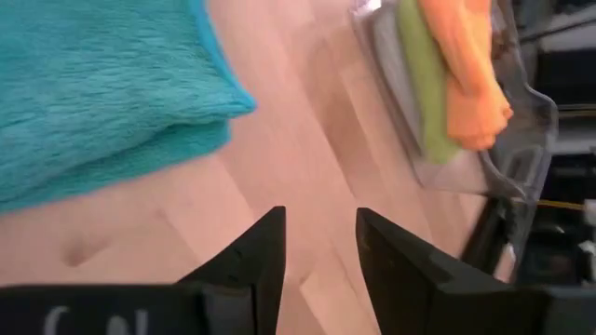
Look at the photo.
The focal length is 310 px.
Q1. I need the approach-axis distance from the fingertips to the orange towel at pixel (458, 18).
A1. 19.2 cm ahead.

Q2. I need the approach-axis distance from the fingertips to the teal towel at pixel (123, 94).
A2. 6.1 cm ahead.

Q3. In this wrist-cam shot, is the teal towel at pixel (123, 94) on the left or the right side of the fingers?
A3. Confirmed: left.

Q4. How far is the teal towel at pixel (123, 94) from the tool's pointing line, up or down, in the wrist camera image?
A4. Estimate: 3.7 cm up.

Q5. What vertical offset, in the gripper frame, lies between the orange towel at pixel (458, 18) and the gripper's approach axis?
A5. Shift 8.5 cm up to line up.

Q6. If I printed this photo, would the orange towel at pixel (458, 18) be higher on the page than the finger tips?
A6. Yes.

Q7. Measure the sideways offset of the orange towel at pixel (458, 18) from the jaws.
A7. Approximately 12.6 cm right.

